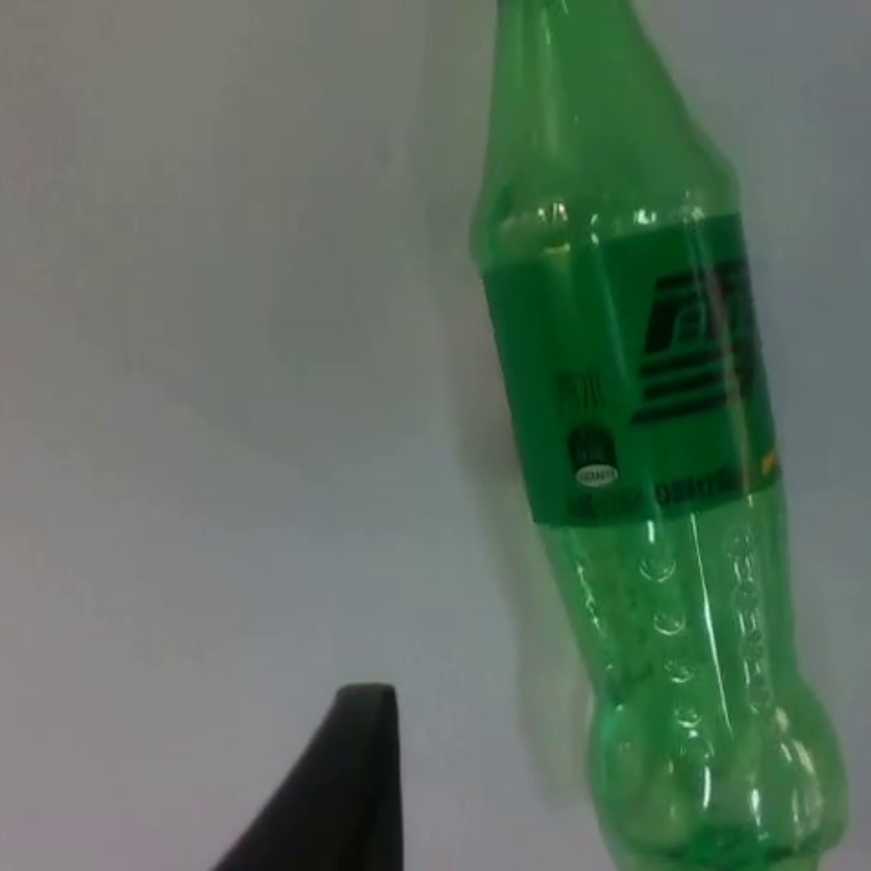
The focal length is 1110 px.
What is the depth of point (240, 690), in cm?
27.5
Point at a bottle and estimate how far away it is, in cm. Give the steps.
Location: (608, 231)
Opposite edges: (521, 460), (771, 414)
Size in pixels = √((771 − 521)² + (460 − 414)²) = 254 px
Actual size ≈ 5.6 cm
Distance from the camera = focal length × actual size / size in pixels = 1110 × 5.6 / 254 = 24.5 cm
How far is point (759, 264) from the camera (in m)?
0.304
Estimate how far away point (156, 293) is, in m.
0.263
